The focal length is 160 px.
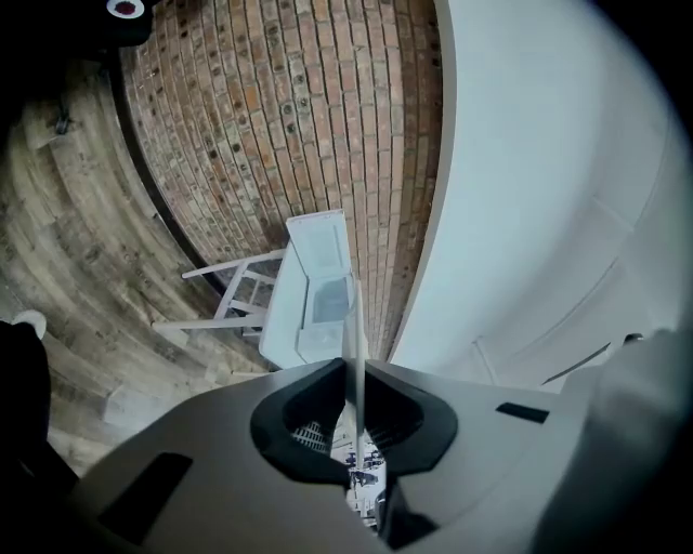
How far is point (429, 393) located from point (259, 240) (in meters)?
0.944

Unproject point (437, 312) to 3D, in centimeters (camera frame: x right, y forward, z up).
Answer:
(73.9, 124.6, -28.7)

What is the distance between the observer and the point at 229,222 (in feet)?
2.310

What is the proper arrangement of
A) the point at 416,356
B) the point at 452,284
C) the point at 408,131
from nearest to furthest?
the point at 408,131
the point at 452,284
the point at 416,356

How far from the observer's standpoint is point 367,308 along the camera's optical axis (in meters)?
1.369

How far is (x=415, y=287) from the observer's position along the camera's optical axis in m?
1.086

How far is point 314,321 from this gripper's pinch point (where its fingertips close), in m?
0.654

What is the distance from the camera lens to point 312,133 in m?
0.506

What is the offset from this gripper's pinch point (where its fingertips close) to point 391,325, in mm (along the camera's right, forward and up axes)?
(432, 1521, -440)

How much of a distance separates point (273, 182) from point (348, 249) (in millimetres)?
457

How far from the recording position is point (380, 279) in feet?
3.690

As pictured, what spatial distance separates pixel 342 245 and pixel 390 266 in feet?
1.398

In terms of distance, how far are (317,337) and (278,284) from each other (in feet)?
0.799

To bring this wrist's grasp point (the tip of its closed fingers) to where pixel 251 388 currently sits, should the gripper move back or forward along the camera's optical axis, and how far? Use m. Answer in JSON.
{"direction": "back", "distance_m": 0.050}

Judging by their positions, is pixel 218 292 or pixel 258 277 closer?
pixel 258 277

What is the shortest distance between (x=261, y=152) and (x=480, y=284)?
1511 millimetres

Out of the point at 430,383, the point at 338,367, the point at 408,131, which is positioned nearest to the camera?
the point at 430,383

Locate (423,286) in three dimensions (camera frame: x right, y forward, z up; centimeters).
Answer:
(47.8, 98.8, -5.4)

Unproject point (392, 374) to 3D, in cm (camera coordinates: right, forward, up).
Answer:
(2.3, 7.7, -5.1)

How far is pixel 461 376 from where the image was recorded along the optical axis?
2627 millimetres

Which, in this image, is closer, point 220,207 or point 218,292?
point 220,207

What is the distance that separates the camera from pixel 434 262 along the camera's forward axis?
2.783 ft

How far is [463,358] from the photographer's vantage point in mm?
2607

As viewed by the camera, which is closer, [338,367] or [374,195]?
[338,367]

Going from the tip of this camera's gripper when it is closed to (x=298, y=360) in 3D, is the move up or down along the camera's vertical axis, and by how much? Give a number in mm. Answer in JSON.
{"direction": "down", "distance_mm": 261}

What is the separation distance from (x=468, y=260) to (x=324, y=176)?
0.897 metres

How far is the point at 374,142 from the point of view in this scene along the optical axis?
0.549 meters
